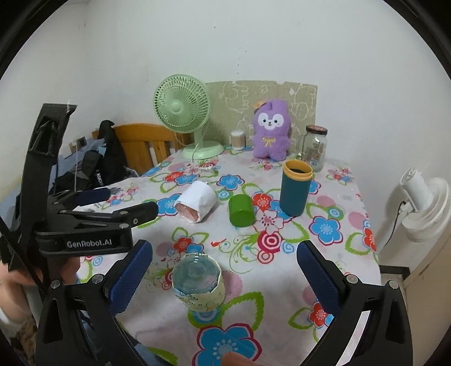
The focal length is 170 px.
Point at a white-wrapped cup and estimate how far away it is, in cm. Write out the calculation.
Location: (198, 200)
Edges: (185, 191), (207, 212)
Span in pixels = sqrt((207 - 185)^2 + (212 - 191)^2) = 30 px
Physical span ≈ 6.4 cm
Depth = focal length * physical span / span in pixels = 170 * 6.4 / 30 = 36.3 cm
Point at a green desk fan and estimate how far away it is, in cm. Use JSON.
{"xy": [182, 104], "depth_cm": 49.6}
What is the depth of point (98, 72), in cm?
76.4
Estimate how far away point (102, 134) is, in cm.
90.6
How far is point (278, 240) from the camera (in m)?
0.304
